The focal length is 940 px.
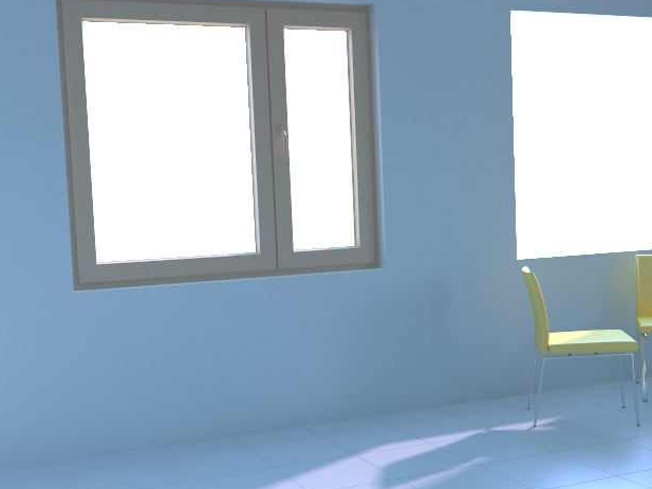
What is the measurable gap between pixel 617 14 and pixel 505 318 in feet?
5.73

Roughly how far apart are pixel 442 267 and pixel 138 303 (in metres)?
1.52

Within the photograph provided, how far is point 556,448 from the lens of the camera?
3.82 m

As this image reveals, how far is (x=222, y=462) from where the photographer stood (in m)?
3.83

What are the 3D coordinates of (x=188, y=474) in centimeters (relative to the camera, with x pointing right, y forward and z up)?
(-54, 367, -91)

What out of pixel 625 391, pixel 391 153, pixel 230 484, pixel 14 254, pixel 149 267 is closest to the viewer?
pixel 230 484

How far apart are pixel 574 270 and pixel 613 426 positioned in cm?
107

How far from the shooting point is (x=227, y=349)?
4.23 meters

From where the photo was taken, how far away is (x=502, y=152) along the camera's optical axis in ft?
15.7

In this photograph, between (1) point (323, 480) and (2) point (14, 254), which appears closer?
(1) point (323, 480)

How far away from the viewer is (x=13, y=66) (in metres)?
3.84

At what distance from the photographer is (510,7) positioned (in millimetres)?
4777

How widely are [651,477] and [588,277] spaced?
178cm

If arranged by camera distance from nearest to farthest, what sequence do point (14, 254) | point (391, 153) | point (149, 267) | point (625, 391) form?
point (14, 254)
point (149, 267)
point (391, 153)
point (625, 391)

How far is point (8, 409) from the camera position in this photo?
3860 millimetres

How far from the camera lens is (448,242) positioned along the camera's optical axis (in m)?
4.67

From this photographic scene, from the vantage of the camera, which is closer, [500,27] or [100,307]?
[100,307]

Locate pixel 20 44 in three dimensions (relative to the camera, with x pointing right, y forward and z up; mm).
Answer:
(-1242, 3849, 811)

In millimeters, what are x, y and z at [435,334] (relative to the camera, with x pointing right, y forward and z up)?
(548, 4653, -448)

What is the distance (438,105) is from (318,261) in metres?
0.98

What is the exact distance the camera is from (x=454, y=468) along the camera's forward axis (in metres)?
3.60

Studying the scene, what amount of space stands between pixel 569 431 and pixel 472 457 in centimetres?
59

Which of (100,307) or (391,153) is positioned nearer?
(100,307)
